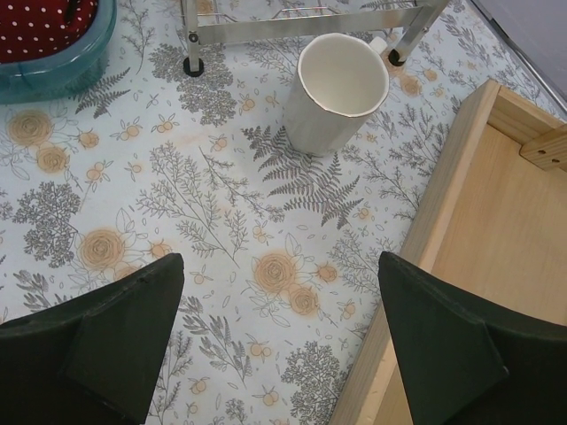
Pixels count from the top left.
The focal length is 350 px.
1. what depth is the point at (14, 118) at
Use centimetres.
35
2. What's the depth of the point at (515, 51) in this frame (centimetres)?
51
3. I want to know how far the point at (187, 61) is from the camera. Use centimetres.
39
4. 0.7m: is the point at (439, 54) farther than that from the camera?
No
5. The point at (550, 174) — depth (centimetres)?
45
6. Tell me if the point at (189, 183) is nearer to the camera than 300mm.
No
